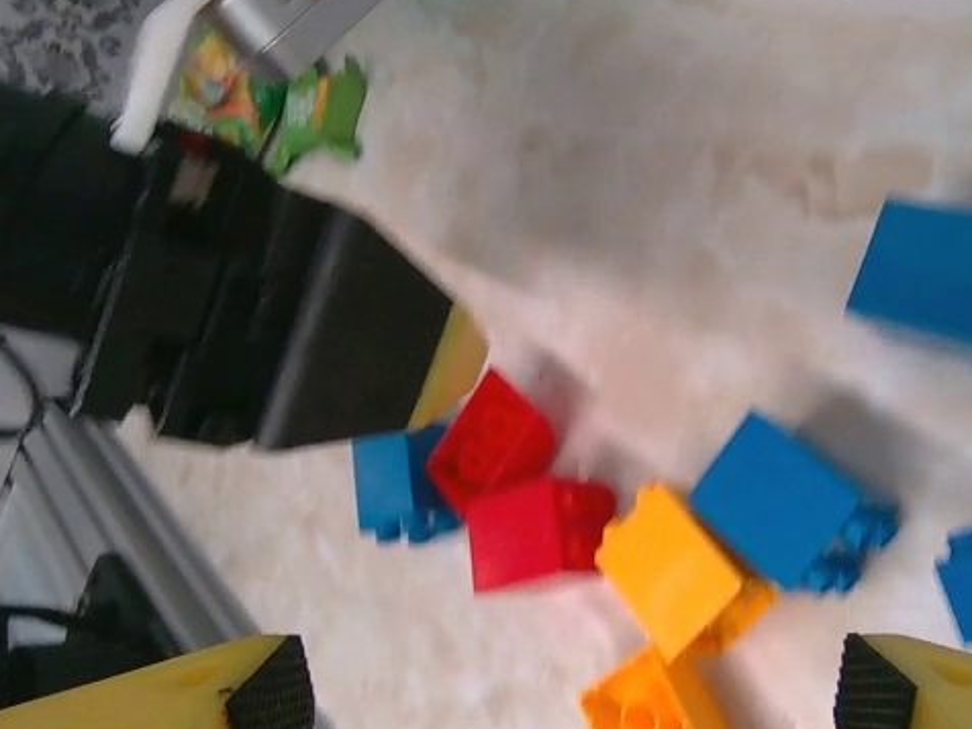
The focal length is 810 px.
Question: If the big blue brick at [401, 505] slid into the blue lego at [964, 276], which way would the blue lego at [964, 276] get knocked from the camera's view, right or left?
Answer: right

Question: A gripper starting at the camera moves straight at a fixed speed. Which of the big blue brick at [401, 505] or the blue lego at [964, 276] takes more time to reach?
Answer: the big blue brick

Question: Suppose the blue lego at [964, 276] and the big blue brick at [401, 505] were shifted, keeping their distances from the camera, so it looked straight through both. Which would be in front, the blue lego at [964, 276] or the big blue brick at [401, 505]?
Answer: the blue lego

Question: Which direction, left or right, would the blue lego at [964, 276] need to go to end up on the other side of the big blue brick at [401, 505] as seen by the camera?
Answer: left

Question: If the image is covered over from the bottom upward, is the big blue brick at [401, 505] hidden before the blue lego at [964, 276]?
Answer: yes

